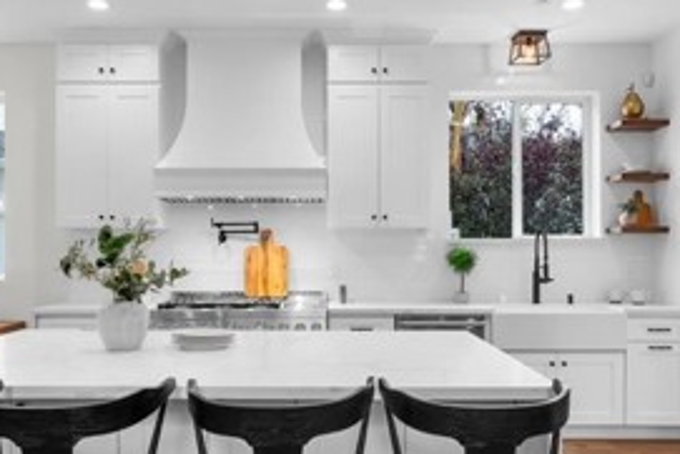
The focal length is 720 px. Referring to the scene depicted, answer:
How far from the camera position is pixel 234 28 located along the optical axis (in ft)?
16.8

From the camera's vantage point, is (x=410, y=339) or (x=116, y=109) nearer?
(x=410, y=339)

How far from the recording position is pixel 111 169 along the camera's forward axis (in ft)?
16.9

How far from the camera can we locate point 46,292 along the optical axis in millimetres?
5497

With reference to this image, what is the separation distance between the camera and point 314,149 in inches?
205

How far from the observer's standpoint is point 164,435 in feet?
7.56

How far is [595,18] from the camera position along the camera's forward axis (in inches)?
197

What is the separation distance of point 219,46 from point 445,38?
1.66m

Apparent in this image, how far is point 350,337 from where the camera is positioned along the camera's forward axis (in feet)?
10.1

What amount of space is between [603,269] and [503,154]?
117 centimetres

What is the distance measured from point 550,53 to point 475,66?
555 millimetres

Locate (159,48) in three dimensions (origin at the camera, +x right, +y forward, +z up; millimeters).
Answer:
(-1281, 5170, 1254)

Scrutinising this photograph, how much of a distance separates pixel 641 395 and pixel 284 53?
337cm

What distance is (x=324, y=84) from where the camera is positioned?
533cm

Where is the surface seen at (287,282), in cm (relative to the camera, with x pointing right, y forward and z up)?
(-39, 535, -42)

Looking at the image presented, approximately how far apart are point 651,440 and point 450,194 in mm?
2247

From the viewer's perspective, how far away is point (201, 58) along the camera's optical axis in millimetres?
5148

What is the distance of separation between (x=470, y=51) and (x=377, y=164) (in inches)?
49.3

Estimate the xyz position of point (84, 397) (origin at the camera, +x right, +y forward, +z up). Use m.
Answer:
(-0.72, 2.01, -0.48)

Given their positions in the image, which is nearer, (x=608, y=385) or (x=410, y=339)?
(x=410, y=339)
